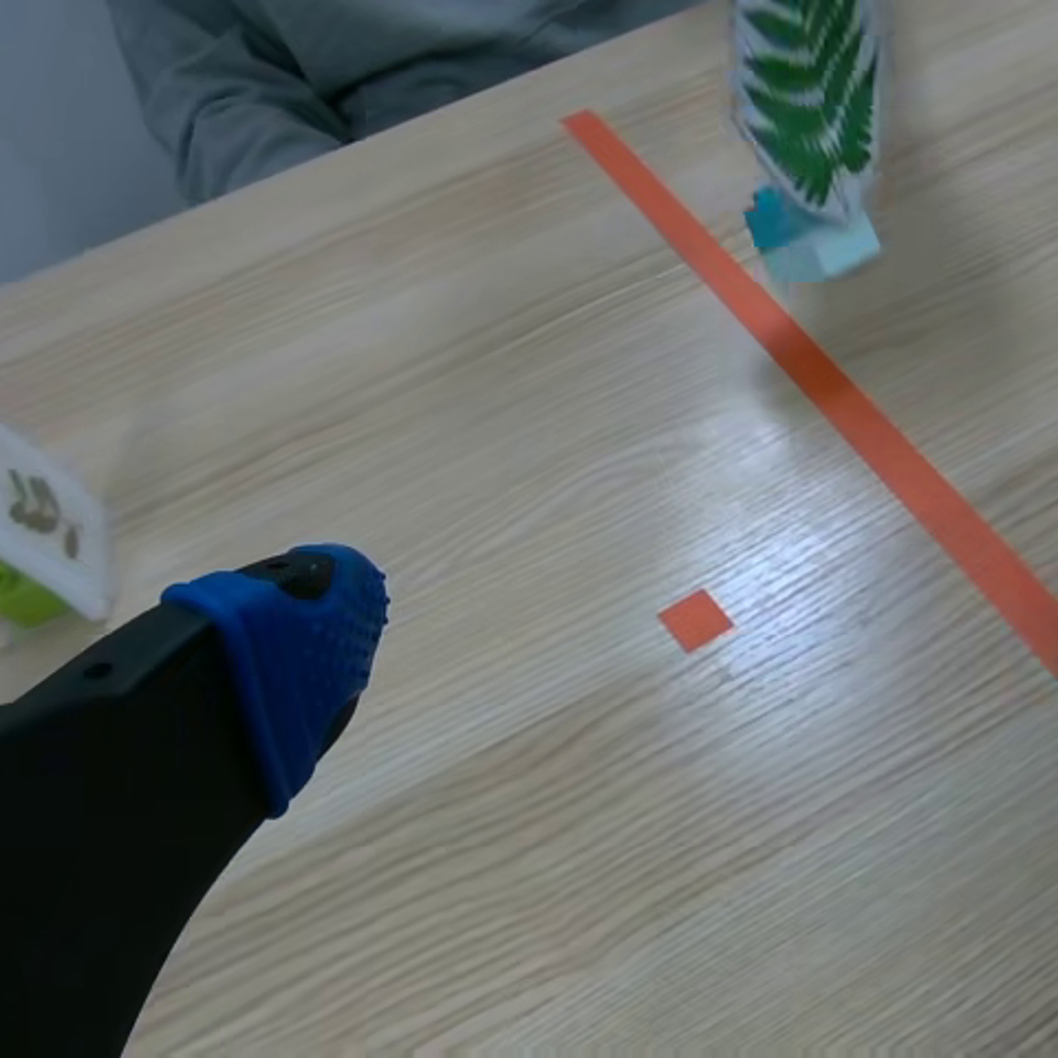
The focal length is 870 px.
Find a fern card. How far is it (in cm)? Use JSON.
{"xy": [812, 56], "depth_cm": 27.9}
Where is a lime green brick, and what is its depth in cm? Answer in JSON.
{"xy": [14, 596], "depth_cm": 33.3}
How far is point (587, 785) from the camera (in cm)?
28.1
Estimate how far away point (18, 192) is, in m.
0.670
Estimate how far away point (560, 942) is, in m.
0.257
